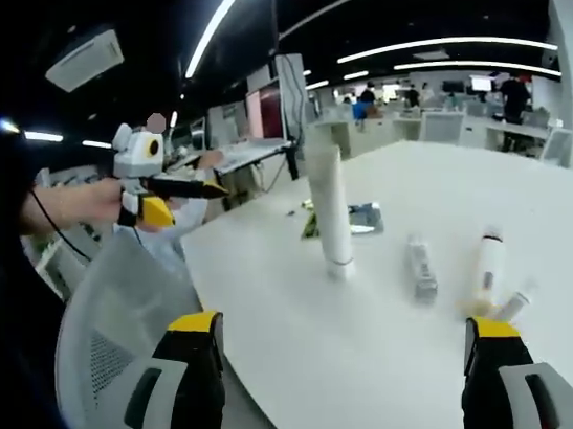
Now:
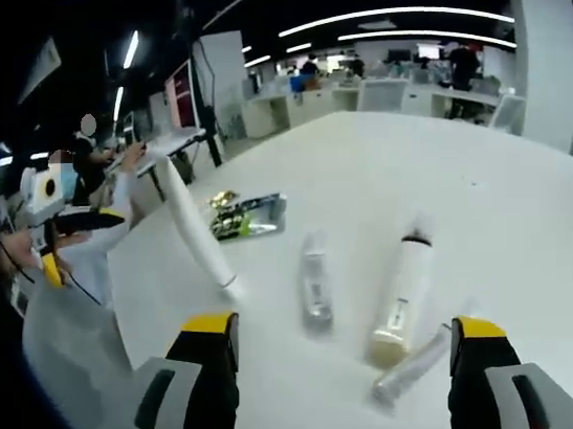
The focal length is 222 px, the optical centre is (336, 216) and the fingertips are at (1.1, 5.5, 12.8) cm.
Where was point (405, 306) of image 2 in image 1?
[491, 278]
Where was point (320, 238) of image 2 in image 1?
[417, 235]
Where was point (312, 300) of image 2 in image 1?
[423, 274]
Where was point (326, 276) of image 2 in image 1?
[428, 260]
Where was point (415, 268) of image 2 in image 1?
[494, 256]
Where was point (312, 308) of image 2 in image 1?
[423, 279]
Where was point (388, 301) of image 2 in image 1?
[477, 277]
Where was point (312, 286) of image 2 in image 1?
[422, 264]
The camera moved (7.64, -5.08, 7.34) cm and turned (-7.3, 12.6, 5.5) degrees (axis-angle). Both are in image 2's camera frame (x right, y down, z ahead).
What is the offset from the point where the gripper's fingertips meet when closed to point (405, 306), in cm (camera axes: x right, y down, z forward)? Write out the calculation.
Same point in image 1: (491, 278)
Lens distortion: significant, but it mostly cancels in the depth
Without the rotation = (491, 278) rotated by (7.3, -12.6, -5.5) degrees = (428, 232)
Disparity in y = 232 - 306 = -74 px
Pixels from centre = 232 - 216 = 16 px
Depth = (focal length * move down - pixels from centre * move ahead) / disparity = (222 * (-5.08) - 16 * 7.34) / (-74) = (-1127.76 - 117.44) / (-74) = -1245.2 / (-74) = 16.8 cm
Right of the camera ≈ 5.9 cm
Down from the camera ≈ 7.6 cm
From the fingertips = (right, down, depth) - fingertips = (5.9, 7.6, 16.8) - (1.1, 5.5, 12.8) = (4.8, 2.1, 4.0) cm
Between the fingers? no
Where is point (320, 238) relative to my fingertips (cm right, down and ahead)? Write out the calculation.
Same point in image 1: (417, 235)
Lens distortion: too large to triangulate
Estimated depth ≈ 28.0 cm
Right of the camera = (x - centre x) * depth / focal length = (320 - 336) * 28.0 / 222 = -2.0 cm
Down from the camera = (y - centre y) * depth / focal length = (238 - 216) * 28.0 / 222 = 2.8 cm
From the fingertips = (right, down, depth) - fingertips = (-2.0, 2.8, 28.0) - (1.1, 5.5, 12.8) = (-3.1, -2.7, 15.2) cm
Between the fingers? no
